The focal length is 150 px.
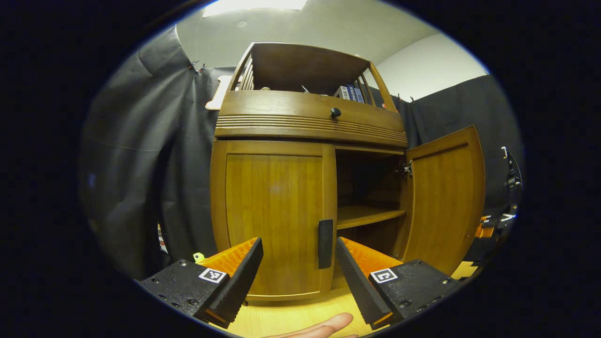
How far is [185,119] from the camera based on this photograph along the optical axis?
1.670 ft

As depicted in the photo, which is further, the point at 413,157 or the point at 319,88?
the point at 319,88

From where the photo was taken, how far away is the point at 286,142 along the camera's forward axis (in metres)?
0.29

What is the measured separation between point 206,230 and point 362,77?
3.407 ft

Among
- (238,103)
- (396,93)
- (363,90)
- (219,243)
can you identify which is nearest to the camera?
(219,243)

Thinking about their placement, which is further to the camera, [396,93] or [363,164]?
[396,93]

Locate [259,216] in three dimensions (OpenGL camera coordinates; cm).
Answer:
(-7.3, -9.3, -25.9)

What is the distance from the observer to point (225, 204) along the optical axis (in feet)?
0.79

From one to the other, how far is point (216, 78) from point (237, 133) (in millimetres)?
697

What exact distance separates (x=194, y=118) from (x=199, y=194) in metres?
0.40

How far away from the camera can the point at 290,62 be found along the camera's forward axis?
1.589 ft

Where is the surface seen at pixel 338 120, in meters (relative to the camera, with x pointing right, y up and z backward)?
(0.089, 0.132, -0.317)

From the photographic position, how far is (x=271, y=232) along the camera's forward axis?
0.854 feet

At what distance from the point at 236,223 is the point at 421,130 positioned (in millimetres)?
1200

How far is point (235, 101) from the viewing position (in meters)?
0.28

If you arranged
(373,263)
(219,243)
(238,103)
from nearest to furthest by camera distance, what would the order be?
(373,263) → (219,243) → (238,103)

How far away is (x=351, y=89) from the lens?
563mm

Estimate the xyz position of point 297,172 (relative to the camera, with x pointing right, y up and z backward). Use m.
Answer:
(-0.004, -0.003, -0.286)

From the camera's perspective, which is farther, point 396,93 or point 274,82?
point 396,93

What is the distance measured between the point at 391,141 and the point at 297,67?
1.761ft

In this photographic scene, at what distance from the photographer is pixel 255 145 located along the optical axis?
0.27 metres

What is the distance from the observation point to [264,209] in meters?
0.26

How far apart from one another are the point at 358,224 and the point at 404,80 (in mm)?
1423
